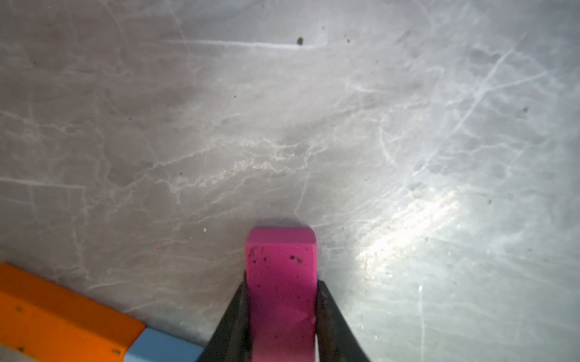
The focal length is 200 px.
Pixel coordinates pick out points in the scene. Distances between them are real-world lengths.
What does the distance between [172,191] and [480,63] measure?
0.137m

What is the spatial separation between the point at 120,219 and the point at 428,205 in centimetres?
14.5

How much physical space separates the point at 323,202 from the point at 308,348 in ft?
0.188

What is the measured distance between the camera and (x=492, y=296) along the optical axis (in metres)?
0.090

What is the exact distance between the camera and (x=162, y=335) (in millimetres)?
106

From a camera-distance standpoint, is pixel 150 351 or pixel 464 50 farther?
pixel 150 351

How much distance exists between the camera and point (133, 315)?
0.110 meters

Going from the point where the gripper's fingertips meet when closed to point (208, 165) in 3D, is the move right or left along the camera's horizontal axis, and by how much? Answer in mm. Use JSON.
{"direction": "left", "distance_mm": 35}

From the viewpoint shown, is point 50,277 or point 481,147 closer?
point 481,147

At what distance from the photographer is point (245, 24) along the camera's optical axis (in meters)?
0.083

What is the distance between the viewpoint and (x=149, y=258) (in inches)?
4.09

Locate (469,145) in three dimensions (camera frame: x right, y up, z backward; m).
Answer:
(0.074, 0.012, -0.081)

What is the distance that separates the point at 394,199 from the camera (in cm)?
8.7

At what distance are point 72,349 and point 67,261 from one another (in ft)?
0.133

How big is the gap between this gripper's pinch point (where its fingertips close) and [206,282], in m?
0.040

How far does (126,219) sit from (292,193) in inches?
3.33

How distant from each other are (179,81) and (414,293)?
0.138m

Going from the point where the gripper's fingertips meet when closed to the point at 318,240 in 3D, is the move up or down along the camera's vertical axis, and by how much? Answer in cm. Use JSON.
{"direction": "up", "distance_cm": 2.4}

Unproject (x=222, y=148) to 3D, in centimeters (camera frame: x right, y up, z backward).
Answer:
(-2.8, 1.3, -9.2)

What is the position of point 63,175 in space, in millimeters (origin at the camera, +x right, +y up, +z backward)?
(-111, 1, -102)

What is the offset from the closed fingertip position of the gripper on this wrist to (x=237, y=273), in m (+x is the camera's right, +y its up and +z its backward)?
(-0.023, 0.006, -0.005)

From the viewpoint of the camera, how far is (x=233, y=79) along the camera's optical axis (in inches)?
3.41

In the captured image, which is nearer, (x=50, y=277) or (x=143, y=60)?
(x=143, y=60)

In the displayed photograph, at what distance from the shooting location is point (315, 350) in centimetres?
8.8

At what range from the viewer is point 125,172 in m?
0.098
